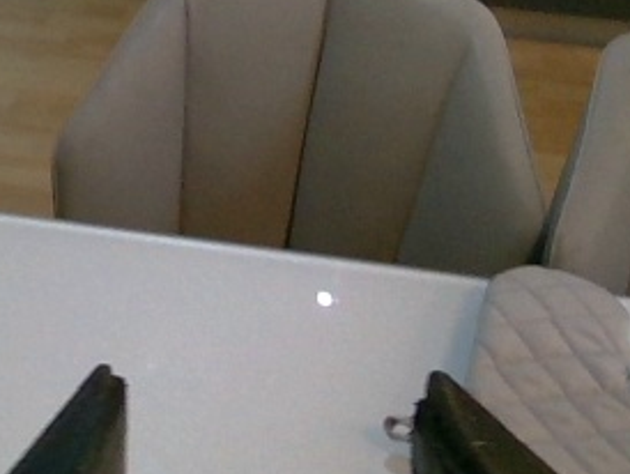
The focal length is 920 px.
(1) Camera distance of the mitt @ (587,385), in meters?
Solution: From where the picture was taken, the mitt @ (587,385) is about 0.635 meters away.
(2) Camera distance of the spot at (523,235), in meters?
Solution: From where the picture was taken, the spot at (523,235) is about 0.839 meters away.
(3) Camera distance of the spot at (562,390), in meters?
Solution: From where the picture was taken, the spot at (562,390) is about 0.627 meters away.
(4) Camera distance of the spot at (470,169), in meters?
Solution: From where the picture was taken, the spot at (470,169) is about 0.845 meters away.
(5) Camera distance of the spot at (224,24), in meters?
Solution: From where the picture was taken, the spot at (224,24) is about 0.836 meters away.
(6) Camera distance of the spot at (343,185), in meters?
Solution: From where the picture was taken, the spot at (343,185) is about 0.891 meters away.
